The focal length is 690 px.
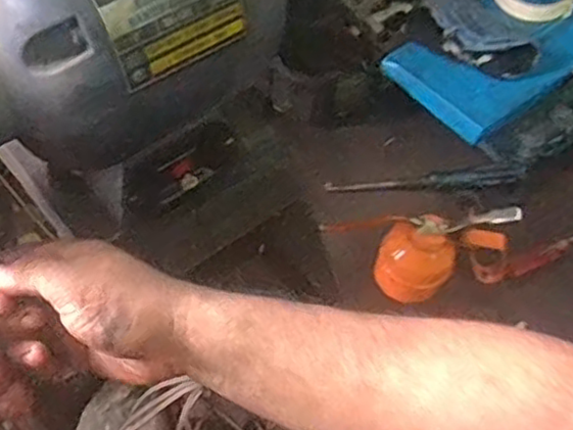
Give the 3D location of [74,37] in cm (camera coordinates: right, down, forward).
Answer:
(-10.2, -8.4, 32.3)

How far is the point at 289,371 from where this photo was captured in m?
0.35

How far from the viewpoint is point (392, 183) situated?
85.4cm

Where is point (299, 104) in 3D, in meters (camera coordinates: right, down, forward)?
(0.013, -0.134, 0.859)

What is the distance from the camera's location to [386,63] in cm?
86.6

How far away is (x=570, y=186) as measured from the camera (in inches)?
34.03

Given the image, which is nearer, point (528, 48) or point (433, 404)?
point (433, 404)

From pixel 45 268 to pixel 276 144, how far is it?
0.52 meters

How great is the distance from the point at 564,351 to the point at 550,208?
0.51 metres

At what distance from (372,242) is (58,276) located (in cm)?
51.8

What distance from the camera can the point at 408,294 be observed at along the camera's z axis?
2.485ft

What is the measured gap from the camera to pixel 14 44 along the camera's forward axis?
0.32 m

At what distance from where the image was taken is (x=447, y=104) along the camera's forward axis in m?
0.84

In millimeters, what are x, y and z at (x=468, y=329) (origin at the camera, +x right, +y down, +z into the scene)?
(95, 61, 375)

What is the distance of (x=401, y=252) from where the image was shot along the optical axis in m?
0.73

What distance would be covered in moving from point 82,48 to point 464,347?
0.24 meters

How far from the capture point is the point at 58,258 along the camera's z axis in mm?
350

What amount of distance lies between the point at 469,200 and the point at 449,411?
0.53m

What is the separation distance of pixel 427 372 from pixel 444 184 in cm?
52.5

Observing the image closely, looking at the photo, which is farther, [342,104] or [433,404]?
[342,104]
